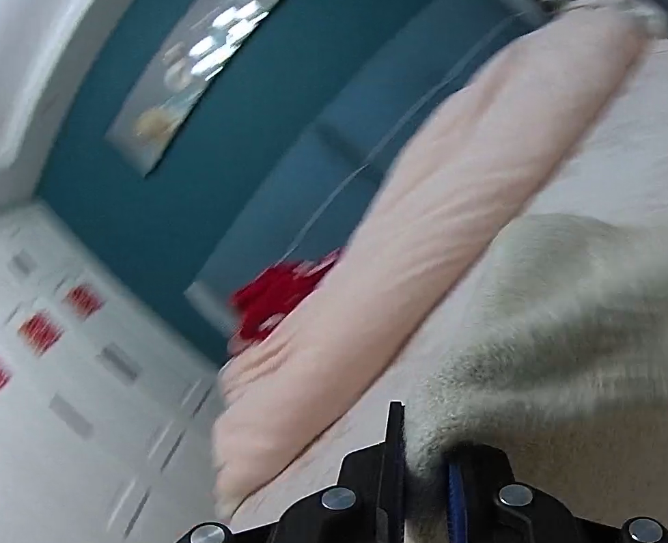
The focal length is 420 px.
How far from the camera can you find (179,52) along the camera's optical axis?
6.003 ft

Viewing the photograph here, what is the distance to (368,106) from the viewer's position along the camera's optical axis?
1615 mm

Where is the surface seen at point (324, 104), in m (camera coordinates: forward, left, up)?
(1.775, 0.067, 0.732)

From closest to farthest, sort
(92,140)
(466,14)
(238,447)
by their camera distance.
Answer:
1. (238,447)
2. (466,14)
3. (92,140)

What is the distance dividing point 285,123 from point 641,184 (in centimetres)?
159.7

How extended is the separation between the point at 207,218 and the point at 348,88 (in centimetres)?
91.6

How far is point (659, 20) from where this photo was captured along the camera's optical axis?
2.488 feet

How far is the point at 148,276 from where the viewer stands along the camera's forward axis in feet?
7.242

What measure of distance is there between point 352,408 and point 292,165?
1.176 meters

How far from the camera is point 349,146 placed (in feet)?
5.483

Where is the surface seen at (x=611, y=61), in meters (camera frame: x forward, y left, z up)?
(0.791, -0.647, 0.549)

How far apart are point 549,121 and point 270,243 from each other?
126.8cm

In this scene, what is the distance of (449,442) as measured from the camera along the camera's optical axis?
8.7 centimetres

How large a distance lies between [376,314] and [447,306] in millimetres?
149

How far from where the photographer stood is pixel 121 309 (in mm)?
2190

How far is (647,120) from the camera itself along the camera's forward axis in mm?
584

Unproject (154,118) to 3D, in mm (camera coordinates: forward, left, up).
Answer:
(1953, 953, 788)

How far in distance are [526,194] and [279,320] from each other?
84.0 cm

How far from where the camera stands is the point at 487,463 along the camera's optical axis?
0.265 ft

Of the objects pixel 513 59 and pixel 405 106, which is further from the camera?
pixel 405 106

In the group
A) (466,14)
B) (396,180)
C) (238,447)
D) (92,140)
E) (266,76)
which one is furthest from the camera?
(92,140)

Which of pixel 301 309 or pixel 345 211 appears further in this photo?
pixel 345 211

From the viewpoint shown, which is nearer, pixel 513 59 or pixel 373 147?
pixel 513 59
